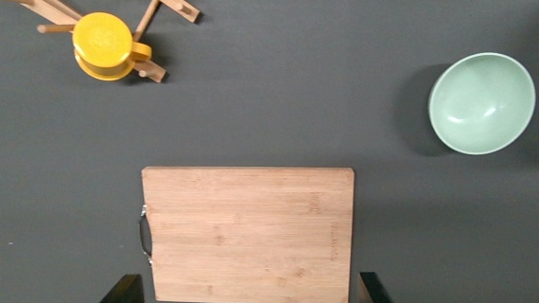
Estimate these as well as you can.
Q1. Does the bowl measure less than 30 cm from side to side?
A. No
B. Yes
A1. B

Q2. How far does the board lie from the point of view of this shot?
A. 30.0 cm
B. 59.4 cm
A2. B

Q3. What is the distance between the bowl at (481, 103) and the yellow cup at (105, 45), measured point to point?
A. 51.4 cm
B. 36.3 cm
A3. A

